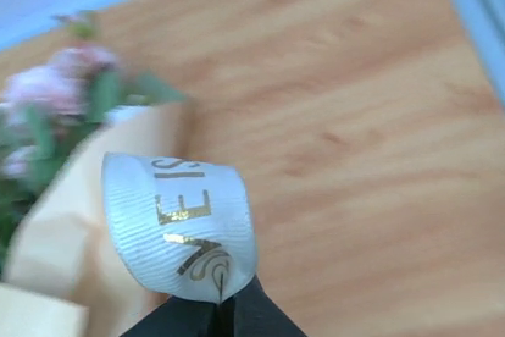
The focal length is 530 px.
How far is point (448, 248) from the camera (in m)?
0.39
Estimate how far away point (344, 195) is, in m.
0.43
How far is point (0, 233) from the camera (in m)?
0.47
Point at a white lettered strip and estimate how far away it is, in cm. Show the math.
Location: (177, 213)
Opposite edges: (174, 294), (183, 160)
Span in the image = √((183 − 174)² + (294 − 160)²) = 134 px
Actual span ≈ 2.7 cm
Distance = focal length × actual span / span in the image = 530 × 2.7 / 134 = 10.7 cm
